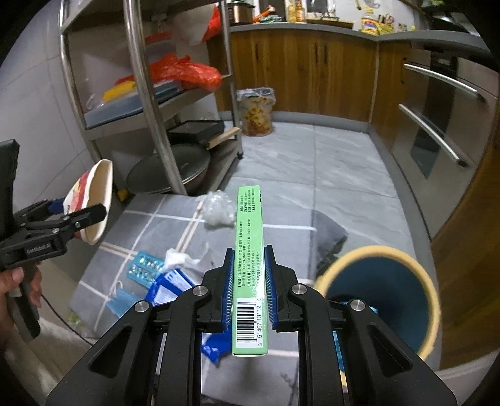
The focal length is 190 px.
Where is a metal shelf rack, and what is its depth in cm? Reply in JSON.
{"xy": [222, 152], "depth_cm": 88.6}
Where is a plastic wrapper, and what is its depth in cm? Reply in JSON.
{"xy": [219, 209], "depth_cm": 39.7}
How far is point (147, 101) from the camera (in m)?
0.326
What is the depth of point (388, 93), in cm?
76.7
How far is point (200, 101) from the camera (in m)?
1.174
